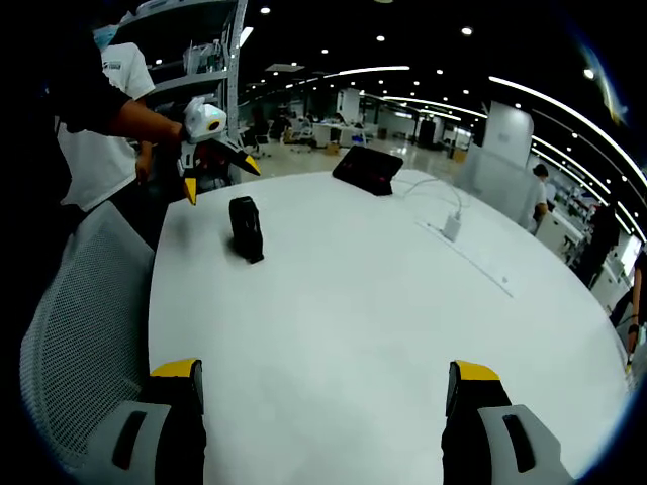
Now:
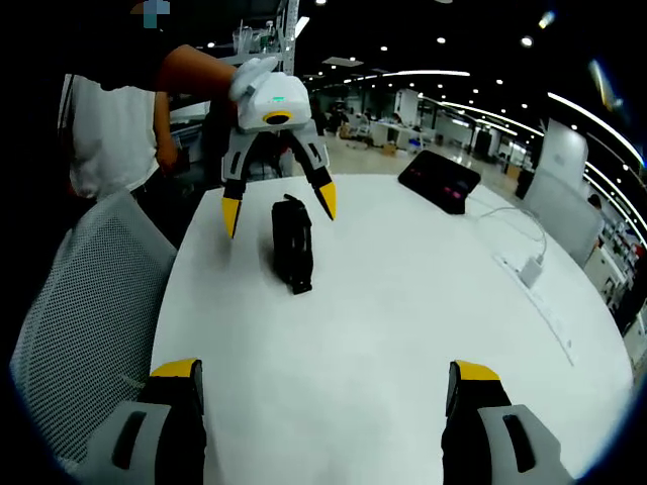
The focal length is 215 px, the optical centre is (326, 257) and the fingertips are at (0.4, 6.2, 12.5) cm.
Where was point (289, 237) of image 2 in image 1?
[243, 221]
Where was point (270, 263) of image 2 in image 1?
[231, 246]
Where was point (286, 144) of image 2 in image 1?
[225, 158]
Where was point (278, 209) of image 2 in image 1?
[233, 205]
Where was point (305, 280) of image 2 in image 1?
[258, 253]
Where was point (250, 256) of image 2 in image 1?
[215, 247]
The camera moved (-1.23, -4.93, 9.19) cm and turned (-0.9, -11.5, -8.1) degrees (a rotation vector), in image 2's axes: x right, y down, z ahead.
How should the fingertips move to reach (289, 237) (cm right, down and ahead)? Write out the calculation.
Match in image 1: (243, 221)
Lens distortion: too large to triangulate
Estimated depth: about 25.0 cm
Right of the camera = (x - centre x) * depth / focal length = (289 - 326) * 25.0 / 215 = -4.3 cm
Down from the camera = (y - centre y) * depth / focal length = (237 - 257) * 25.0 / 215 = -2.3 cm
From the fingertips = (right, down, depth) - fingertips = (-4.3, -2.3, 25.0) - (0.4, 6.2, 12.5) = (-4.7, -8.5, 12.5) cm
Between the fingers? no
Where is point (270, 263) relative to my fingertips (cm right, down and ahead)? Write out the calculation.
Match in image 1: (231, 246)
Lens distortion: small
Without the rotation = (231, 246) rotated by (0.9, 11.5, 8.1) degrees = (281, 234)
Parallax in y = 234 - 263 = -29 px
Pixels from centre = 234 - 257 = -23 px
Depth = (focal length * move down - pixels from centre * move ahead) / parallax = (215 * (-4.93) - (-23) * 9.19) / (-29) = (-1059.95 - (-211.37)) / (-29) = -848.58 / (-29) = 29.3 cm
Right of the camera: about -7.8 cm
Down from the camera: about 0.9 cm
From the fingertips = (right, down, depth) - fingertips = (-7.8, 0.9, 29.3) - (0.4, 6.2, 12.5) = (-8.2, -5.3, 16.8) cm
Between the fingers? no
